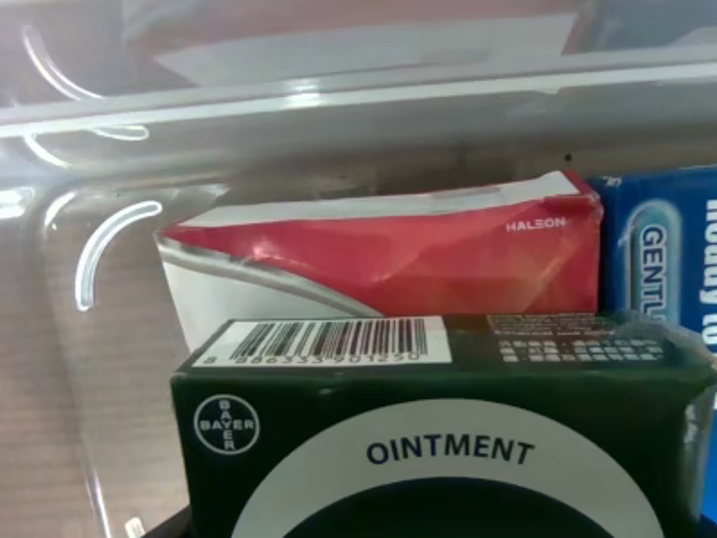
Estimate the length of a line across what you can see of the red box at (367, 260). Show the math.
Real size ≈ 6.7 cm
Edges: (167, 280), (598, 238)
Size in the image = √((598 − 167)² + (280 − 238)²) = 433 px
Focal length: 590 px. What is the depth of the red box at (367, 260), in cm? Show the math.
Depth = focal length × real size ÷ size in the image = 590 × 6.7 ÷ 433 = 9.1 cm
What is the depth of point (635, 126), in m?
0.12
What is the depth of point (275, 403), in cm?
6.4
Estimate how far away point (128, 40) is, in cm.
11.9
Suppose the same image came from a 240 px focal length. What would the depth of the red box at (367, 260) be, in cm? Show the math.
Depth = focal length × real size ÷ size in the image = 240 × 6.7 ÷ 433 = 3.7 cm
